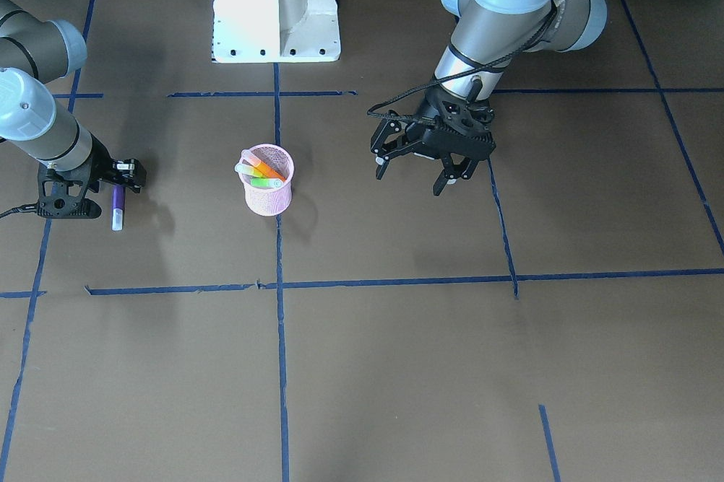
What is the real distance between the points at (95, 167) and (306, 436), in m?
0.499
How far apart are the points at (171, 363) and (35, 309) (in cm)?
24.2
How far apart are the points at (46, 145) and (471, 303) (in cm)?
67.6
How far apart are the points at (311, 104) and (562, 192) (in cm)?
50.4
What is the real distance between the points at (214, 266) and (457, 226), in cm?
43.2
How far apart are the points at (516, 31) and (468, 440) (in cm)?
57.3
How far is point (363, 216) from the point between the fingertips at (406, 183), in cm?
15.6
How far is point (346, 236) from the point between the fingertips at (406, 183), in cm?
17.2
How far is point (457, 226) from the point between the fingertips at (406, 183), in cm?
19.7
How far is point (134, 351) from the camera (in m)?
0.782
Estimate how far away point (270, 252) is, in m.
0.858
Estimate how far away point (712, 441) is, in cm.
76.4
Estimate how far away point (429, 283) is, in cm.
85.0
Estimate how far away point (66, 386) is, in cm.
75.6
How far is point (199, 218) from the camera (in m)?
0.881
